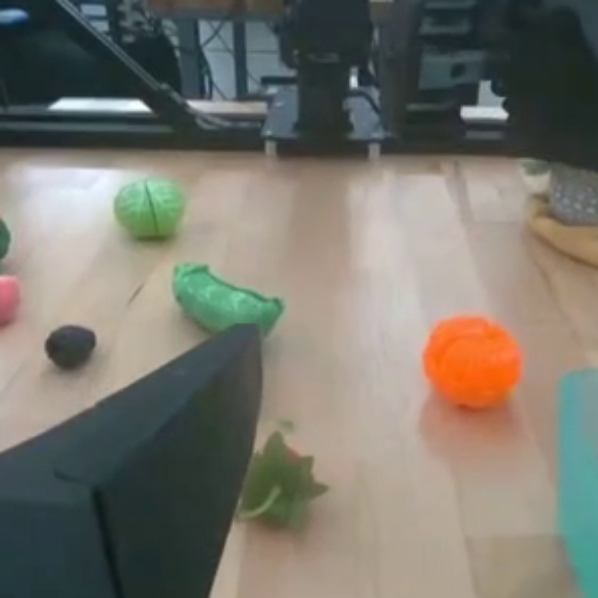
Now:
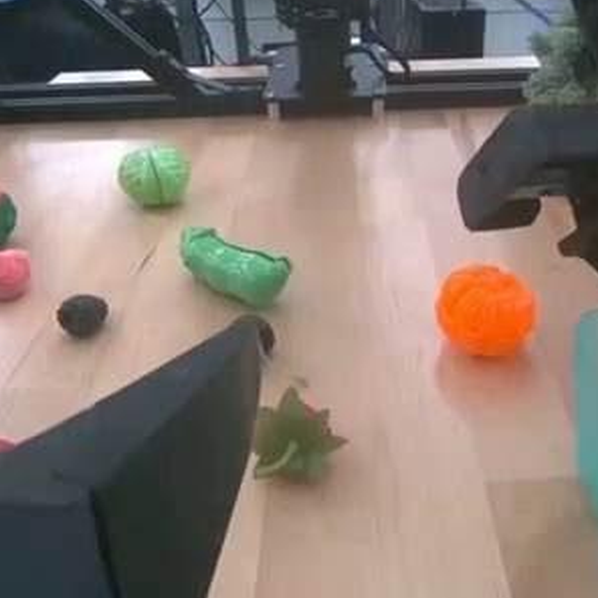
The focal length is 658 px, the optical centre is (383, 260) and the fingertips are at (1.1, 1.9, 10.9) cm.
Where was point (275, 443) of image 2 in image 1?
[258, 487]
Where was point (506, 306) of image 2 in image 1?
[492, 357]
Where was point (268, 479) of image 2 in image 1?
[249, 523]
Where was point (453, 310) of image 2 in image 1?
[440, 359]
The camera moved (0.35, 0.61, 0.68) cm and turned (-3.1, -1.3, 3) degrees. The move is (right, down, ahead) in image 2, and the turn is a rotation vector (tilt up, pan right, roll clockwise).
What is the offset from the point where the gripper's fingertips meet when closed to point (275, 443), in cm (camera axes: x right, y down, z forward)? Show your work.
Match in image 1: (258, 487)
Lens distortion: small, but the parallax is too slight for a reliable depth
Depth by eye ≈ 27.1 cm
Right of the camera = (x - centre x) * depth / focal length = (275 - 383) * 27.1 / 658 = -4.4 cm
Down from the camera = (y - centre y) * depth / focal length = (443 - 260) * 27.1 / 658 = 7.5 cm
Offset = (right, down, depth) - fingertips = (-4.4, 7.5, 27.1) - (1.1, 1.9, 10.9) = (-5.5, 5.6, 16.2) cm
Between the fingers? no
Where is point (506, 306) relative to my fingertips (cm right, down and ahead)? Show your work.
Match in image 1: (492, 357)
Lens distortion: small
Without the rotation = (492, 357) rotated by (3.1, 1.3, -3) degrees = (511, 315)
Shift in y = 315 - 306 = 9 px, too small to triangulate
Depth by eye ≈ 33.5 cm
Right of the camera = (x - centre x) * depth / focal length = (506 - 383) * 33.5 / 658 = 6.3 cm
Down from the camera = (y - centre y) * depth / focal length = (306 - 260) * 33.5 / 658 = 2.3 cm
Offset = (right, down, depth) - fingertips = (6.3, 2.3, 33.5) - (1.1, 1.9, 10.9) = (5.2, 0.4, 22.6) cm
Between the fingers? no
